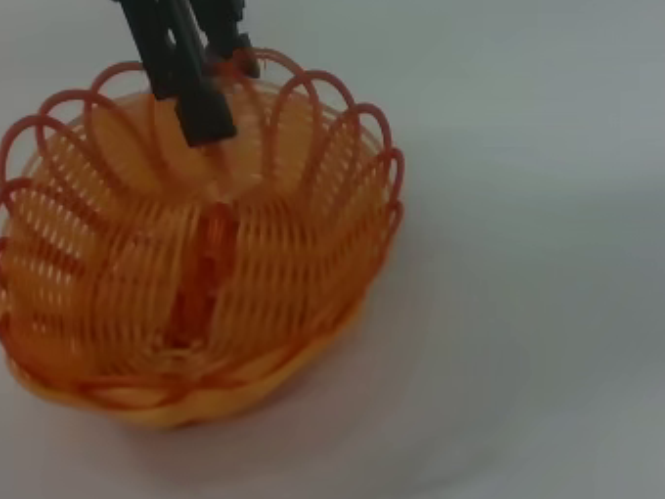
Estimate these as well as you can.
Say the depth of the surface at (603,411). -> 0.379m
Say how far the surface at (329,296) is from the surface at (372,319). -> 0.028m
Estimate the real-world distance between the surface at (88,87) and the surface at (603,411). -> 0.268m
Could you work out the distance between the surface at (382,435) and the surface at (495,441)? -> 0.035m
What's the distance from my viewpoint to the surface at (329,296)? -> 0.389m
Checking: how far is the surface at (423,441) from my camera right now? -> 0.366m
